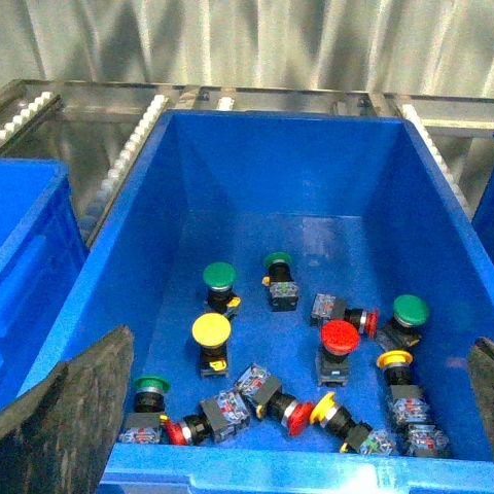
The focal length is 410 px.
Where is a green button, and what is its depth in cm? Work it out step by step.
Location: (411, 309)
Edges: (394, 301), (428, 317)
Size in the image = √((428 − 394)² + (317 − 301)²) = 38 px
Actual size ≈ 3.9 cm
Distance from the camera = focal length × actual size / size in the image = 410 × 3.9 / 38 = 42.1 cm
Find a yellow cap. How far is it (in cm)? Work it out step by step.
Location: (212, 328)
Edges: (192, 330), (231, 330)
Size in the image = 231 − 192 = 39 px
Actual size ≈ 4.0 cm
Distance from the camera = focal length × actual size / size in the image = 410 × 4.0 / 39 = 42.1 cm
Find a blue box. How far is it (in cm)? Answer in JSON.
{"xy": [349, 195], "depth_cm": 66.5}
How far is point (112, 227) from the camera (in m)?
0.378
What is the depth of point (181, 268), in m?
0.585
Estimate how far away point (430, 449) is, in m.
0.356
